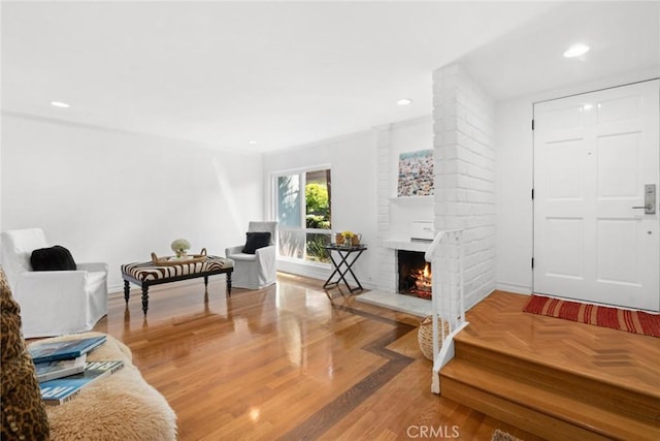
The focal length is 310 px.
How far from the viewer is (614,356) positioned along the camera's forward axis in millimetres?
1900

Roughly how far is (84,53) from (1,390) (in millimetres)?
2599

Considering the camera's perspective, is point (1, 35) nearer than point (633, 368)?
No

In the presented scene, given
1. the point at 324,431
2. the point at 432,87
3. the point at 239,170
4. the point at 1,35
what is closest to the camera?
the point at 324,431

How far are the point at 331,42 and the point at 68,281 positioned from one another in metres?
3.26

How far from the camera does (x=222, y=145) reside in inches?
217

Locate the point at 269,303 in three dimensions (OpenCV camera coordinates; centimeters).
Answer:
(-77, 106, 398)

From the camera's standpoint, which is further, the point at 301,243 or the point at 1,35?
the point at 301,243

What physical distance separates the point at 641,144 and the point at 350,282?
3.57 metres

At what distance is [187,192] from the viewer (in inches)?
205

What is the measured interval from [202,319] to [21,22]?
110 inches

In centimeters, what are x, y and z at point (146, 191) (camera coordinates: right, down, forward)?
(-280, -44, 475)

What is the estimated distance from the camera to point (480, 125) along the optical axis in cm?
296

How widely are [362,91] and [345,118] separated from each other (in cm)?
89

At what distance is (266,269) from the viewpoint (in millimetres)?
4824

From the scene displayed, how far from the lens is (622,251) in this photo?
2.73 meters

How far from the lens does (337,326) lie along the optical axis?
3150mm

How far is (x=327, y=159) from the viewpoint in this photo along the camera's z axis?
520 cm

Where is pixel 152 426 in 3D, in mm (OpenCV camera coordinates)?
(-582, 671, 1016)

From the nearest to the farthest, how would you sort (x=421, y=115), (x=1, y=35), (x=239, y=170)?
(x=1, y=35), (x=421, y=115), (x=239, y=170)

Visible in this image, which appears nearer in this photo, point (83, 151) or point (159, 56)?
point (159, 56)

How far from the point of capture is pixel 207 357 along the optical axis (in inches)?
99.3

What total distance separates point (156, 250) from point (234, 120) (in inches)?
96.2
